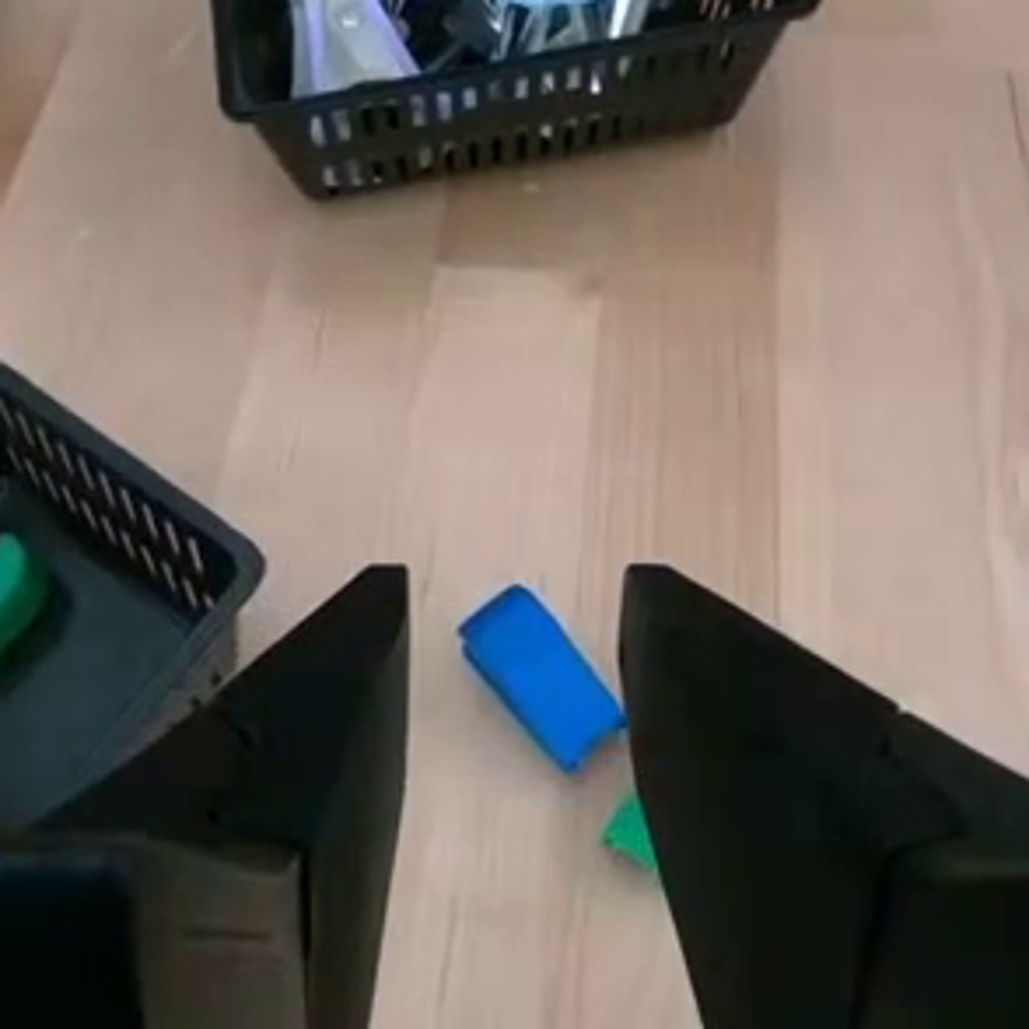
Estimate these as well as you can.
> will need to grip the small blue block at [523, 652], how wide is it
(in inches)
About 0.7 in.
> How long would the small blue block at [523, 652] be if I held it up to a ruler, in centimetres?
About 3.8 cm.
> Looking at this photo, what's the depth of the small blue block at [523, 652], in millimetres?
About 246 mm.
